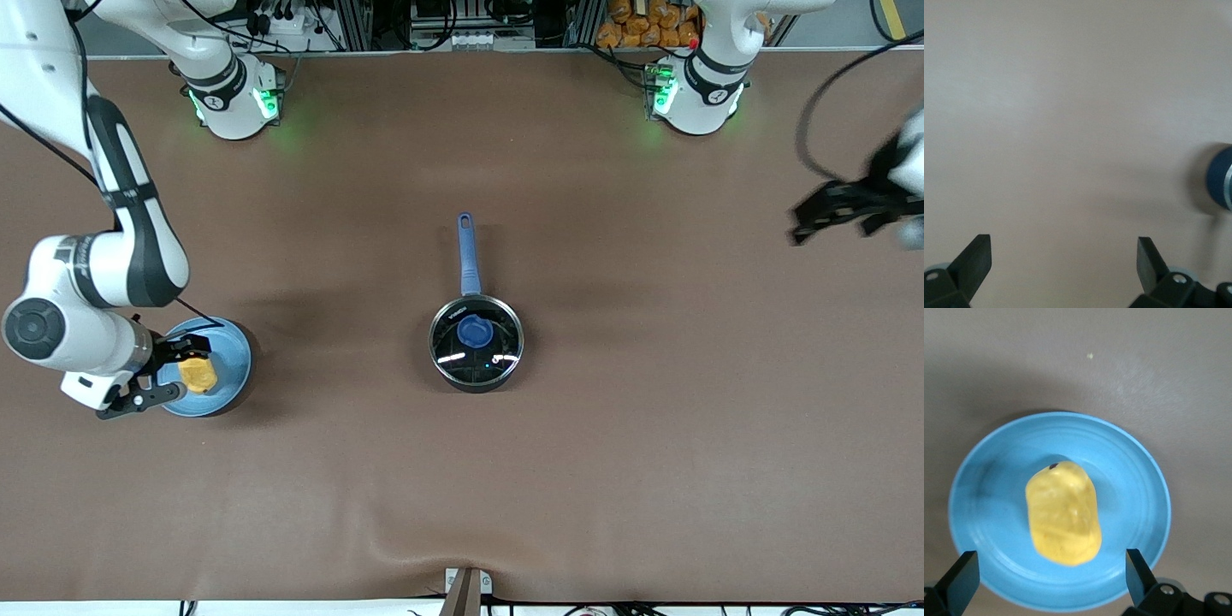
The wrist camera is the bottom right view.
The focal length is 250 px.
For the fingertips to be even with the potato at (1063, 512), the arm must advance three centimetres.
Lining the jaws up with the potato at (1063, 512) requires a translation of one centimetre right and two centimetres up.
